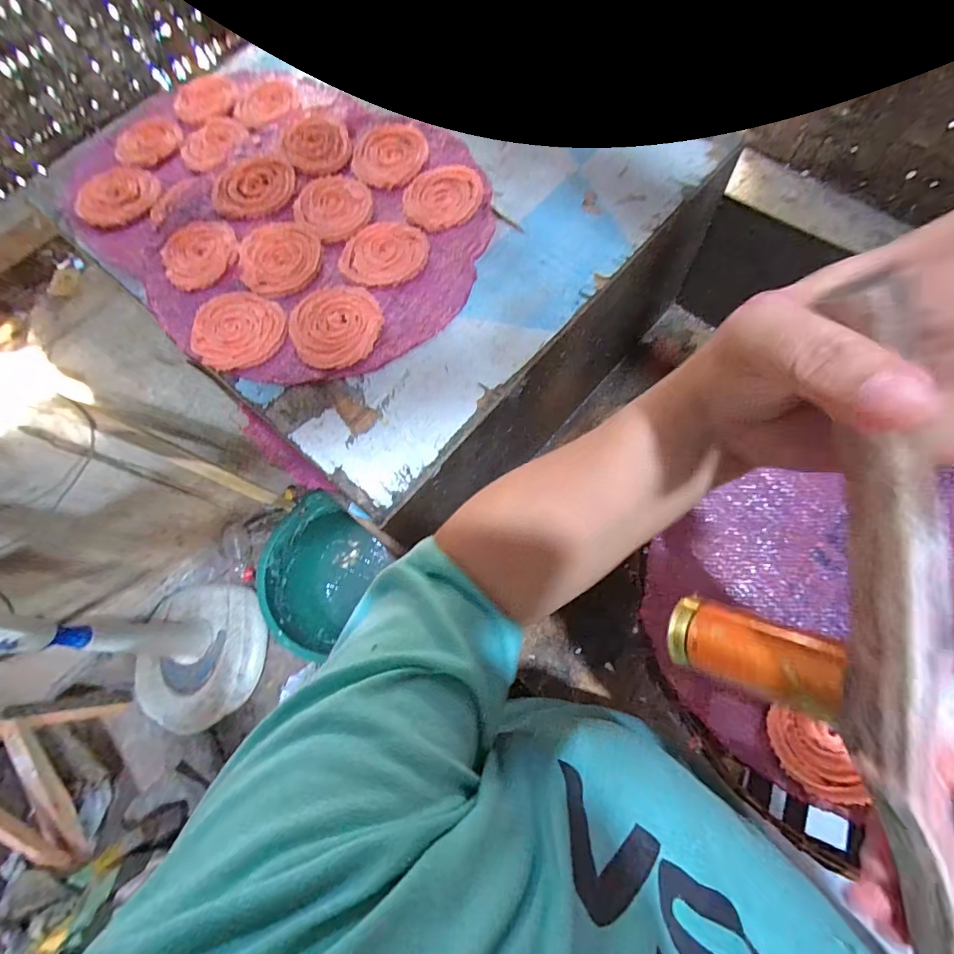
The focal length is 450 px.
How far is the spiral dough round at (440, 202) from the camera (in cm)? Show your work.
Edges: (402, 195), (490, 195)
Actual size ~ 8.8 cm
Apparent size = 490 - 402 = 88 px
Depth = focal length * actual size / apparent size = 450 * 8.8 / 88 = 45.0 cm
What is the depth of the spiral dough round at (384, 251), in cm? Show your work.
Edges: (340, 255), (429, 255)
Actual size ~ 8.6 cm
Apparent size = 429 - 340 = 89 px
Depth = focal length * actual size / apparent size = 450 * 8.6 / 89 = 43.5 cm
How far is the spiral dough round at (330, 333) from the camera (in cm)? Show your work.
Edges: (287, 328), (382, 328)
Actual size ~ 8.6 cm
Apparent size = 382 - 287 = 95 px
Depth = focal length * actual size / apparent size = 450 * 8.6 / 95 = 40.7 cm
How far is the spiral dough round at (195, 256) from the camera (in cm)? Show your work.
Edges: (160, 256), (238, 256)
Actual size ~ 7.7 cm
Apparent size = 238 - 160 = 78 px
Depth = focal length * actual size / apparent size = 450 * 7.7 / 78 = 44.4 cm
